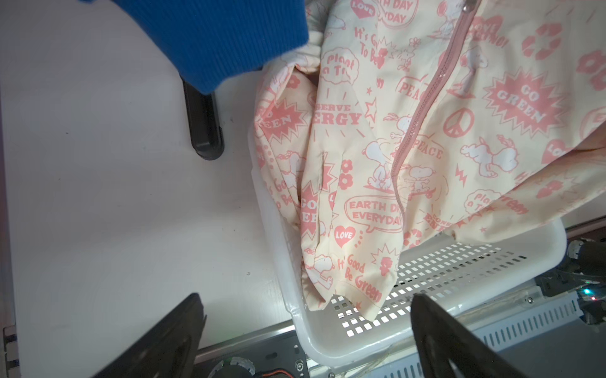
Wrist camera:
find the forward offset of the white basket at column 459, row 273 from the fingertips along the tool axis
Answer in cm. 12.7
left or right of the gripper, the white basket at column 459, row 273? right
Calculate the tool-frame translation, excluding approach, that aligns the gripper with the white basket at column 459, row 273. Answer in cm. 19.5 right / 12.3 down
